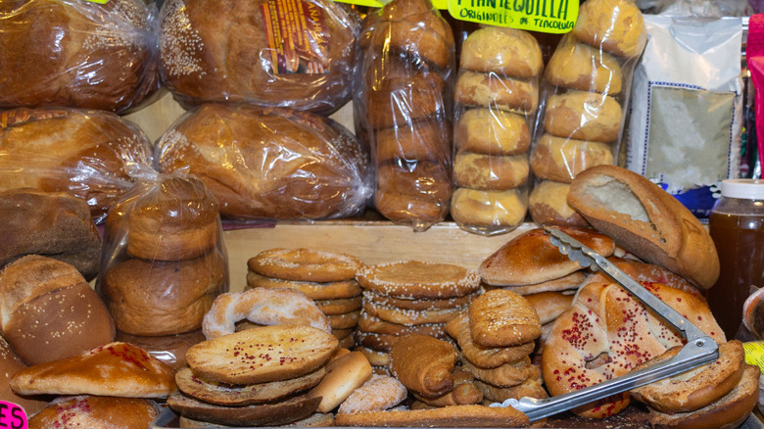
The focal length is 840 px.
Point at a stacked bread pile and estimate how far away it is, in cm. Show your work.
Position in the image: (494, 128)
Edges: (486, 232), (503, 28)
Apparent size = √((503 − 486)² + (232 − 28)²) = 205 px
Actual size ≈ 25.5 cm
Depth = focal length × actual size ÷ apparent size = 840 × 25.5 ÷ 205 = 104.5 cm
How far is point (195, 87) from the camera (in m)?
1.135
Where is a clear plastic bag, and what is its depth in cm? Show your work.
Position in the image: (268, 161)
Edges: (161, 139), (366, 184)
Apparent size = √((366 − 161)² + (184 − 139)²) = 210 px
Actual size ≈ 27.5 cm
Depth = focal length × actual size ÷ apparent size = 840 × 27.5 ÷ 210 = 110.0 cm
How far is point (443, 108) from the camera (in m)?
1.090
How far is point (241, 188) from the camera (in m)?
1.077
